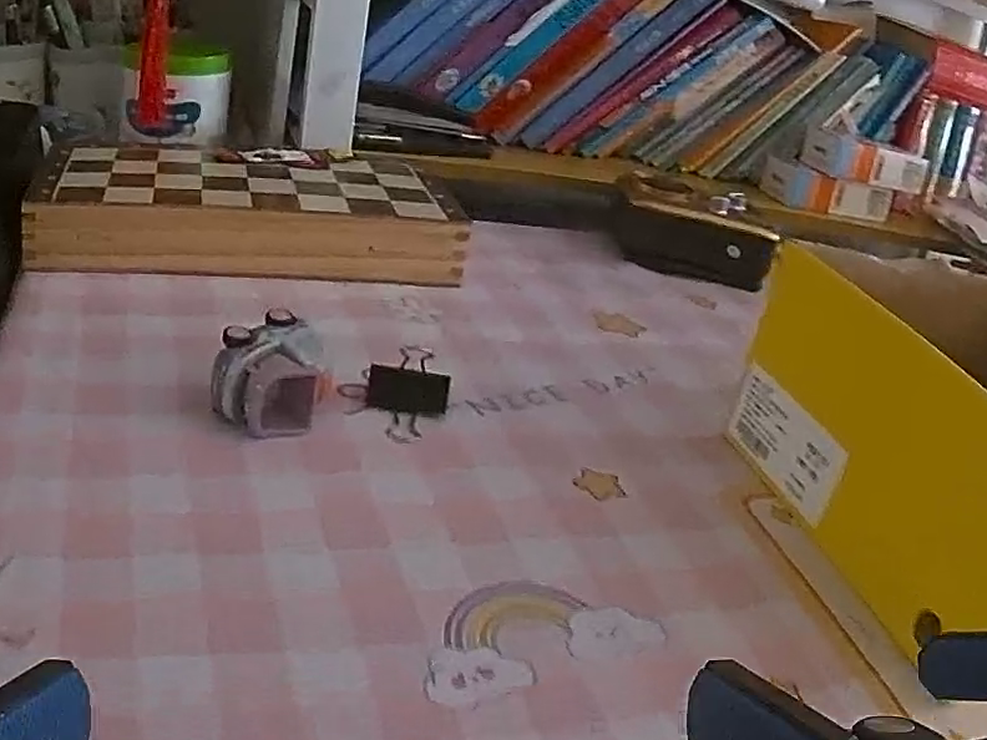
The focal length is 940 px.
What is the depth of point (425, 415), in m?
0.467
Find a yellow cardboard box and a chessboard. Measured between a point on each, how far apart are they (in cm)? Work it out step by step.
Yellow cardboard box: at (914, 403), depth ≈ 35.5 cm
Chessboard: at (263, 212), depth ≈ 55.8 cm
Offset in the image plane ≈ 32.7 cm
Depth offset = 55.8 - 35.5 = 20.3 cm
Straight-line distance = √(offset in the image plane² + depth offset²) = √(32.7² + 20.3²) = 38.5 cm
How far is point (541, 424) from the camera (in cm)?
47.7
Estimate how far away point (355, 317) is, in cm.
55.1
